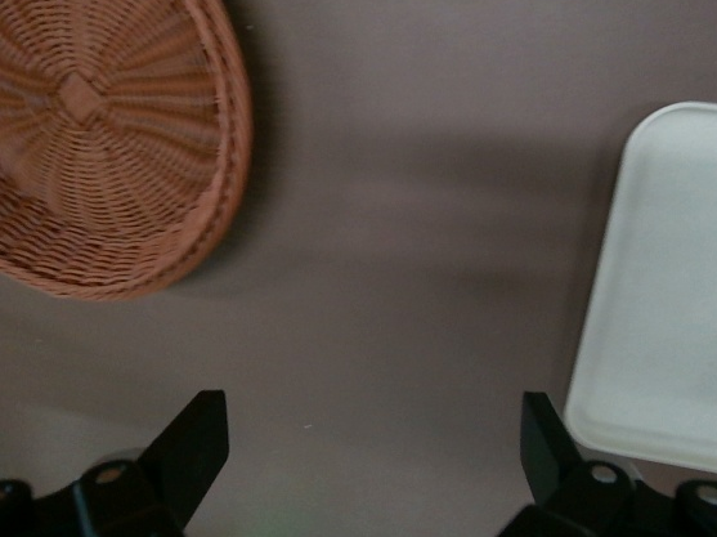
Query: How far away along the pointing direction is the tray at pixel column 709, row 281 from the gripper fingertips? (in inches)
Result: about 6.9 inches
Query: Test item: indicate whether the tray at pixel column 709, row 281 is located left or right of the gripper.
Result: right
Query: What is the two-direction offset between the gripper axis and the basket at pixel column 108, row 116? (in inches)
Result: left 8.3 inches, up 4.2 inches
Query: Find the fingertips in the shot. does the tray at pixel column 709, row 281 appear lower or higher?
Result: higher
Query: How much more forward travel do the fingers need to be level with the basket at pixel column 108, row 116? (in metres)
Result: about 0.219 metres
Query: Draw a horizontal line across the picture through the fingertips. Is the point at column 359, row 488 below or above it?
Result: below
